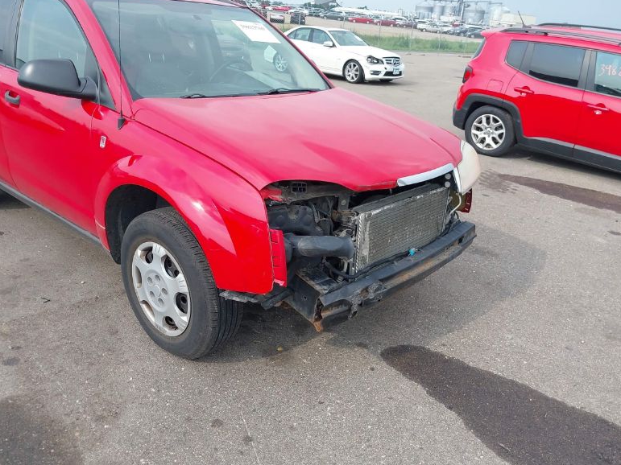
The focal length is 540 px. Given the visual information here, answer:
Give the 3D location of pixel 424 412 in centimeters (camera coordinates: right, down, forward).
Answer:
(59, 93, 277)

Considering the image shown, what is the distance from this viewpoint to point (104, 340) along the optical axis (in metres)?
3.19

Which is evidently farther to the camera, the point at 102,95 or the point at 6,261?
the point at 6,261

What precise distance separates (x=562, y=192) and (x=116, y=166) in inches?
219

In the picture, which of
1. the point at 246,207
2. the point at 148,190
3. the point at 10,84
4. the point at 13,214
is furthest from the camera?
the point at 13,214

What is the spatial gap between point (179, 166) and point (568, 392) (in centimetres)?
243

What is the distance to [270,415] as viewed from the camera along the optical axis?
8.82ft

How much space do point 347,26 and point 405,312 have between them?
134 feet

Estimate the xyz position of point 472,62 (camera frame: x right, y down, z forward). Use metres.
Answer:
(2.49, -2.62, 8.30)

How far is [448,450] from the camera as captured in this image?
2.54m

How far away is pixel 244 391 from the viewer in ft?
9.32

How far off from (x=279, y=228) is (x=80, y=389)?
52.6 inches

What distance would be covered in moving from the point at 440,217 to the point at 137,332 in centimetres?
199

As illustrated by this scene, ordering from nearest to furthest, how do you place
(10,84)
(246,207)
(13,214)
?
(246,207)
(10,84)
(13,214)

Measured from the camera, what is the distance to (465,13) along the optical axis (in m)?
76.6

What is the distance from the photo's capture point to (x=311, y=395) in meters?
2.85

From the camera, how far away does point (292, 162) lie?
8.51ft

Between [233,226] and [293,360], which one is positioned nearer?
[233,226]

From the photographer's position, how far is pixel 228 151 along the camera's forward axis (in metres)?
2.58

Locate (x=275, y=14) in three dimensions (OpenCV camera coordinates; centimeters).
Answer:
(-204, -1260, 3110)

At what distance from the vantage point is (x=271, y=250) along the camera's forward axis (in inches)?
96.8

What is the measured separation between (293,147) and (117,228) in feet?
4.09
